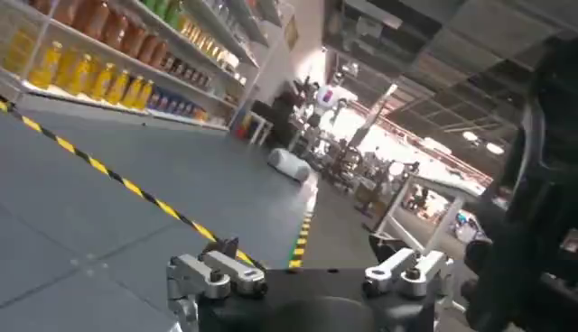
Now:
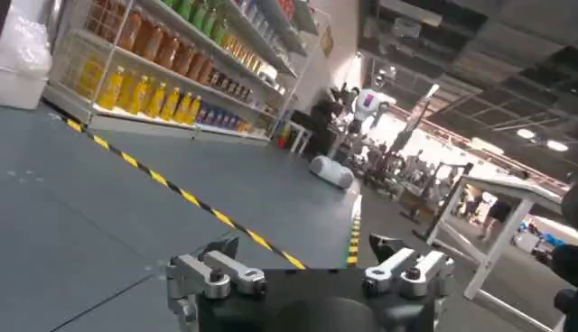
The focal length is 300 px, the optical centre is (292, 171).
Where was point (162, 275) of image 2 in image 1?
[90, 270]
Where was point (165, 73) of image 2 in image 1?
[111, 53]
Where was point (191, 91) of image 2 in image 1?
[141, 75]
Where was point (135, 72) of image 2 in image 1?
[76, 50]
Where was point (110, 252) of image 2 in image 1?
[30, 245]
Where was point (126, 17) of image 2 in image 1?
out of view
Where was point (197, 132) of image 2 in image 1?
[148, 118]
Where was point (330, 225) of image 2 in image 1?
[282, 218]
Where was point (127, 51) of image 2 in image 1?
[66, 26]
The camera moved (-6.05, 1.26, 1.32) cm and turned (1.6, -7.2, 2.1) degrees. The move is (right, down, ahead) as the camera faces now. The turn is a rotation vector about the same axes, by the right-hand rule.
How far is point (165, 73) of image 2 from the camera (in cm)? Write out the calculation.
Match in image 1: (111, 53)
Lens distortion: small
Without the rotation = (111, 53) rotated by (-1.6, 7.2, -2.1) degrees = (157, 75)
Shift in x = 157 - 165 = -8 px, too small to triangulate
Depth ≈ 201.8 cm
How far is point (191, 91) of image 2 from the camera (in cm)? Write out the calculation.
Match in image 1: (141, 75)
Lens distortion: small
Without the rotation = (141, 75) rotated by (-1.6, 7.2, -2.1) degrees = (184, 94)
Shift in x = 184 - 191 = -7 px, too small to triangulate
Depth ≈ 243.8 cm
